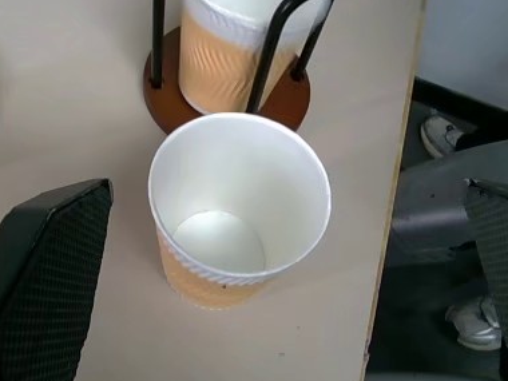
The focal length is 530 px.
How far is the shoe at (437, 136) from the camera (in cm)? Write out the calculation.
Physical size ~ 7.0 cm
Endpoints: (428, 150), (448, 122)
Apparent size = sqrt((448 - 428)**2 + (150 - 122)**2) = 34 px
Depth = focal length * physical size / apparent size = 530 * 7.0 / 34 = 109.1 cm
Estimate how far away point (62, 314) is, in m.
0.08
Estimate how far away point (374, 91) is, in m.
0.36
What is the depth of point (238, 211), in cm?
28.0
